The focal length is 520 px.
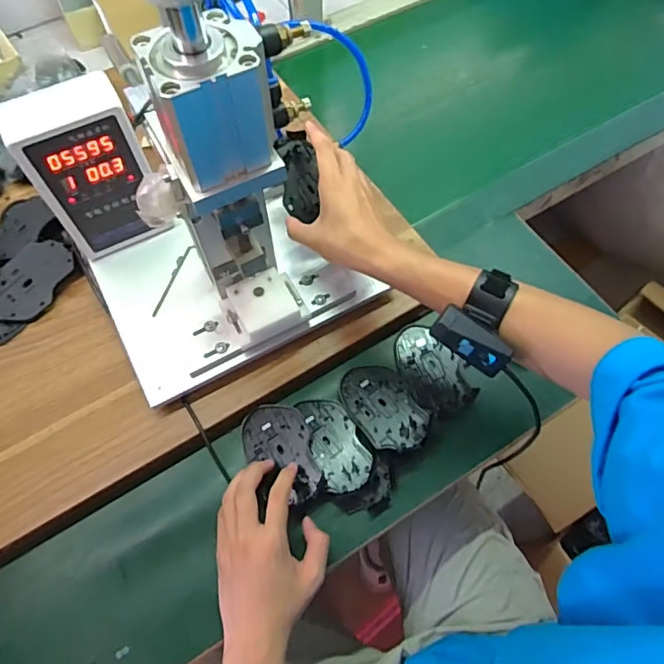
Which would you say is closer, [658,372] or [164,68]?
[164,68]

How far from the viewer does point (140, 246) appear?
24.61 inches

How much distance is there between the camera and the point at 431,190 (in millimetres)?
738

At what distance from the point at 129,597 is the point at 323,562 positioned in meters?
0.200

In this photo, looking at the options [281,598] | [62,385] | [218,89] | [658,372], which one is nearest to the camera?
[218,89]

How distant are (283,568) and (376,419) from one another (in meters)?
0.177

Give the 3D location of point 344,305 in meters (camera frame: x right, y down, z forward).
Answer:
(0.015, -0.031, 0.596)

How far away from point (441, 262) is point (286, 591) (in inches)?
13.03

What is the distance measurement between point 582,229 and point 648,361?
1.249 meters

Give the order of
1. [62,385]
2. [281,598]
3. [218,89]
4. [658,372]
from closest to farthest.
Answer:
[218,89], [658,372], [281,598], [62,385]

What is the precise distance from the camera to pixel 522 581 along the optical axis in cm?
67.3

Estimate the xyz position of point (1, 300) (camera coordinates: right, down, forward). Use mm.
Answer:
(-387, -37, 608)

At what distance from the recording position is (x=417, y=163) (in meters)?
0.751

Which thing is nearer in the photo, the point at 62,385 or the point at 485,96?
the point at 62,385

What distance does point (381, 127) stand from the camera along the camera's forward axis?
2.556ft

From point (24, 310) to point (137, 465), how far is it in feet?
0.774

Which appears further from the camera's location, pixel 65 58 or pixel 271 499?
pixel 65 58

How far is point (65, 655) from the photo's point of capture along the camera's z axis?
0.487 metres

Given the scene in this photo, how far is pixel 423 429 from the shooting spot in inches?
21.82

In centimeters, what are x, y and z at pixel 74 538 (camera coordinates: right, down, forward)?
(-25.8, 20.7, 52.1)

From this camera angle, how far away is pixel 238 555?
479mm

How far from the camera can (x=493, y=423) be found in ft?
1.903

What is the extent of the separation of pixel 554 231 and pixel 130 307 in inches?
53.66
